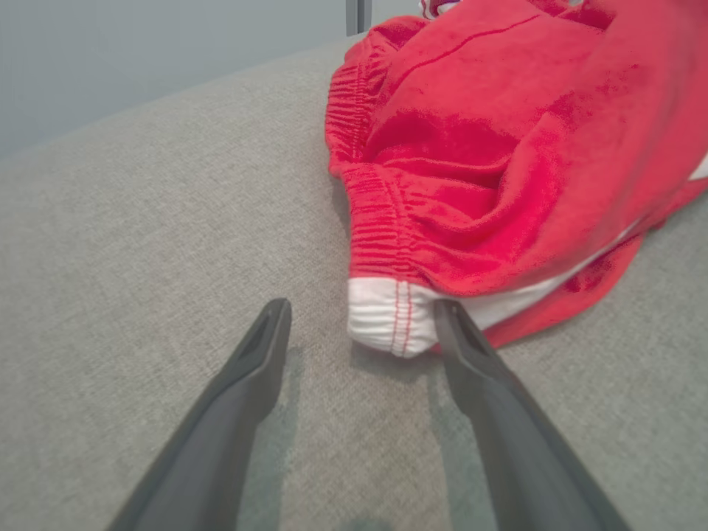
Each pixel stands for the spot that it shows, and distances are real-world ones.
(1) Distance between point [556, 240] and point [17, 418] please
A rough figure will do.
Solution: about 169 millimeters
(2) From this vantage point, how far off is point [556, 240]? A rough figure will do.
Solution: about 99 millimeters
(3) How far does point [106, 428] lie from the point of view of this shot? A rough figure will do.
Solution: about 106 millimeters
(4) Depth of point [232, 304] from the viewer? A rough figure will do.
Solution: about 134 millimeters
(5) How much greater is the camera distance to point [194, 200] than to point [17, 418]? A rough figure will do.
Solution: about 63 millimeters
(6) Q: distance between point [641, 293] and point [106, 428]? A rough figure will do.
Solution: about 198 millimeters
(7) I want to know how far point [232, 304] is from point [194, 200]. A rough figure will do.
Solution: about 65 millimeters
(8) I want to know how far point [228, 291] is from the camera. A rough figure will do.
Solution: about 137 millimeters
